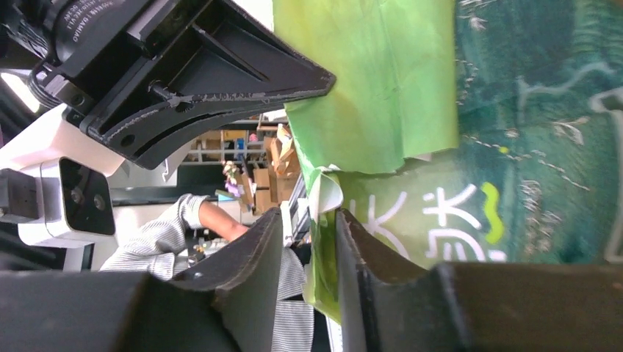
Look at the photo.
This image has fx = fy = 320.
If I'm looking through this camera, how far away is the point at (171, 308)? (in meters) Format: JSON
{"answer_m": 0.043}
what's the real distance the point at (435, 238) to the point at (395, 259)
(in meters) Format: JSON
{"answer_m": 0.069}
Checking: how far is the point at (395, 259) from my camera right now? (in meters) Format: JSON
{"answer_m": 0.082}
I'd like the distance from the camera to the point at (435, 238). (in meters) Format: JSON
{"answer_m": 0.142}
closer one? the point at (171, 146) / the point at (373, 116)
Format: JSON
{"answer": "point at (373, 116)"}
Give the 3D distance separating the point at (373, 116) and the point at (410, 193). (in meters) Format: JSON
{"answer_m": 0.042}
So how far away from us is the point at (410, 193) in this picture? (in meters) Format: JSON
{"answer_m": 0.150}
How far does the camera sit from the point at (366, 317)? (in meters) Format: JSON
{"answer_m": 0.069}
